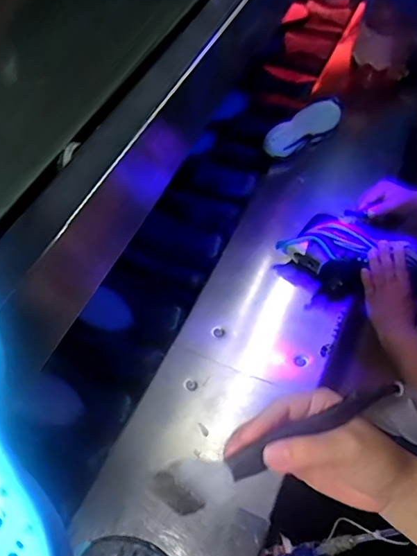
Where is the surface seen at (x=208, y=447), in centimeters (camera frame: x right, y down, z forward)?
(0.1, 23.9, 69.3)

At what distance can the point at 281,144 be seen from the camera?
1.15 m

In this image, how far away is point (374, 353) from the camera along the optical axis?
33.42 inches

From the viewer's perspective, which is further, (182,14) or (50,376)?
(50,376)

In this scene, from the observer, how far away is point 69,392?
2.453 ft

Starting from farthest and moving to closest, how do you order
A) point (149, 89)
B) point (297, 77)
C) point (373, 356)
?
1. point (297, 77)
2. point (373, 356)
3. point (149, 89)

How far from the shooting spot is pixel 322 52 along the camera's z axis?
1.60 metres

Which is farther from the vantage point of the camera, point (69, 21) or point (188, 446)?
point (188, 446)

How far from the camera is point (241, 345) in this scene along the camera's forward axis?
2.699ft

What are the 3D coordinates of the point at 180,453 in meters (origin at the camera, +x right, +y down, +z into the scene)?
(-0.039, 0.244, 0.681)

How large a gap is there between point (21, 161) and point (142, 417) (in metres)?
0.42

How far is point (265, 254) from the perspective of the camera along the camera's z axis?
0.94 metres

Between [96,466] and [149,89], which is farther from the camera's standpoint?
[96,466]

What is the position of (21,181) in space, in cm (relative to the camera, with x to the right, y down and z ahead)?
(-16.2, -8.3, 43.9)

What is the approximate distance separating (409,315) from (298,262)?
201mm

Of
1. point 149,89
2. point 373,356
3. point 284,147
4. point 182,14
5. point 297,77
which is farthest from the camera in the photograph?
point 297,77

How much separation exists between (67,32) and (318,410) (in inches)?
19.77

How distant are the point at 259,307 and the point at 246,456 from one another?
582 mm

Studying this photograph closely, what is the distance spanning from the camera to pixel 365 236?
0.88 metres

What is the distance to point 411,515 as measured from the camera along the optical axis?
324 mm

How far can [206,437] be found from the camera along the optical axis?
704 millimetres

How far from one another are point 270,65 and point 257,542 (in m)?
1.23
